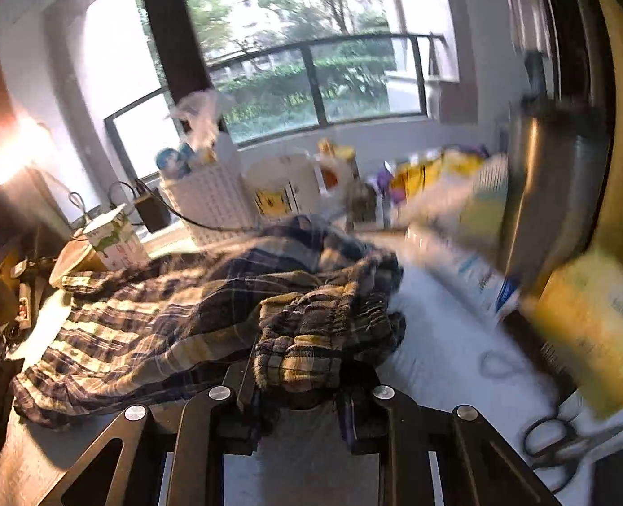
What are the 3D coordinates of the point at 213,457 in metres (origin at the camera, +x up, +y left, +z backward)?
(-0.047, 0.023, -0.048)

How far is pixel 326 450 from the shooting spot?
14.5 cm

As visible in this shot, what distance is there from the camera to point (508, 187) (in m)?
0.171

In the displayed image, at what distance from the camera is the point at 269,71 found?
5.089 ft

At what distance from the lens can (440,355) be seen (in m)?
0.180

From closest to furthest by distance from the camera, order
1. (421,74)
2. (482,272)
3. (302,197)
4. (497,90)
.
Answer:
(482,272), (302,197), (497,90), (421,74)

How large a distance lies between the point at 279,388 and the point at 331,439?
0.354 ft

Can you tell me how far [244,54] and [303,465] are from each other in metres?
2.009

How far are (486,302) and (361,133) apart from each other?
1.749 m

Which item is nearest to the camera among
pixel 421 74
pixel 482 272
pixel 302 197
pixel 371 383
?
pixel 371 383

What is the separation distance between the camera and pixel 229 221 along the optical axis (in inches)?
14.01

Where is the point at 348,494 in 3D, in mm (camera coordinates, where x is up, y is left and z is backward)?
(-145, -24, -118)

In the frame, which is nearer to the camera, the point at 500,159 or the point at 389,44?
the point at 500,159

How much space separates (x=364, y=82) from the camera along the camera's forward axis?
1671 millimetres

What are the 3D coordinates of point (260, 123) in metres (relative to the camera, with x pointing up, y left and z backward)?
(0.927, 0.355, -1.783)

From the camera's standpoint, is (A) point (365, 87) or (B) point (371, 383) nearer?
(B) point (371, 383)

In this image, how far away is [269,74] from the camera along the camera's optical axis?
1563 millimetres

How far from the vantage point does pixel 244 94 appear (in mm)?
1641

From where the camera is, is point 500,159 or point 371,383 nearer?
point 371,383

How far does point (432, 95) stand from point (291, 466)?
206.7 cm

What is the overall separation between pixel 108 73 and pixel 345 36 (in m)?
1.715

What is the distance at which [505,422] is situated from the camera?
0.124m

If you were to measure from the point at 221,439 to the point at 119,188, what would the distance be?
7.455 feet
